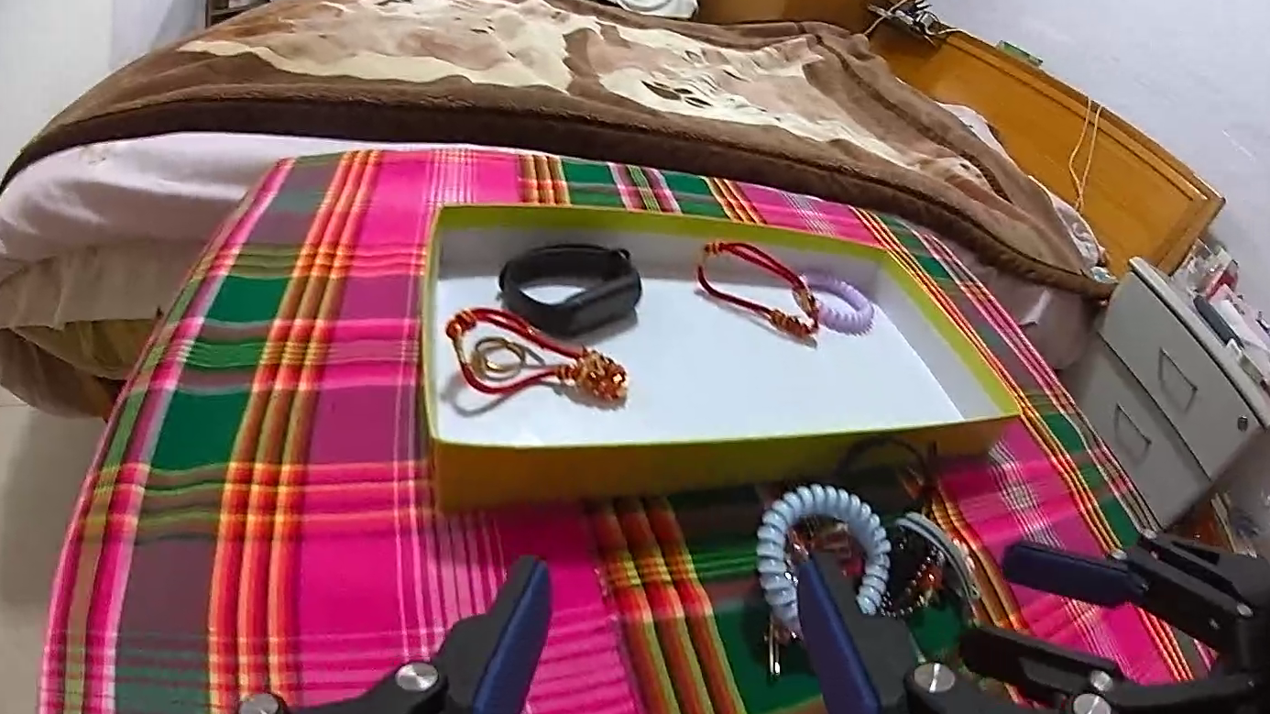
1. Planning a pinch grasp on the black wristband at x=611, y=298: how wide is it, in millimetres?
63 millimetres
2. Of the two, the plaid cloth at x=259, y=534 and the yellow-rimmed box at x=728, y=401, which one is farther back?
the yellow-rimmed box
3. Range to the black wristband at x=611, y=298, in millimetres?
243 millimetres
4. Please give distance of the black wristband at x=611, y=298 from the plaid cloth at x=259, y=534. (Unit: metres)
0.171 metres
